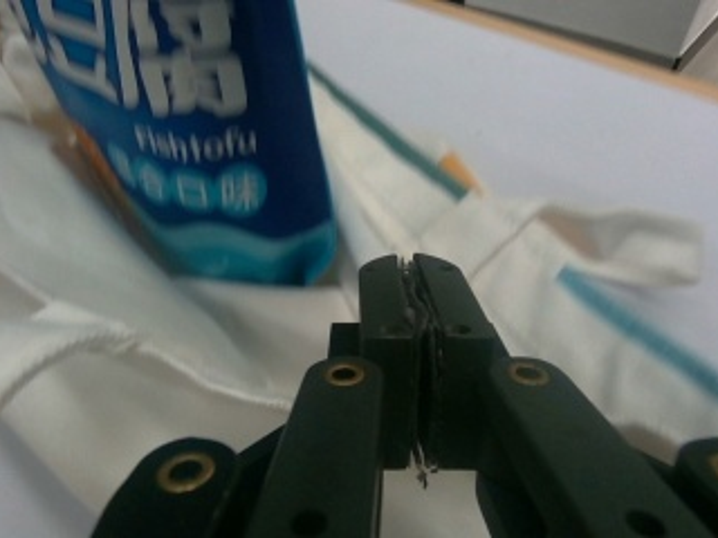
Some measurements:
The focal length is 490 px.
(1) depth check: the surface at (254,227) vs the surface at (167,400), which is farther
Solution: In terms of distance to the camera, between the surface at (254,227) and the surface at (167,400) the larger belongs to the surface at (167,400).
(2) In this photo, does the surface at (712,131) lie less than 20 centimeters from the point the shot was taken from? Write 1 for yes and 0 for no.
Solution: 0
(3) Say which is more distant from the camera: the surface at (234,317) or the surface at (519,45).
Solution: From the camera's viewpoint, the farther of the surface at (234,317) and the surface at (519,45) is the surface at (519,45).
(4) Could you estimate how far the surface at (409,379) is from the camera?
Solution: From the lens, the surface at (409,379) is about 8.1 centimeters away.
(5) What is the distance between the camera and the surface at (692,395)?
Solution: Measured from the camera, the surface at (692,395) is 20.0 centimeters away.
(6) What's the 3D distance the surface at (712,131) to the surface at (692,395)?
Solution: The surface at (692,395) lies at a distance from the surface at (712,131) of about 20.6 centimeters.
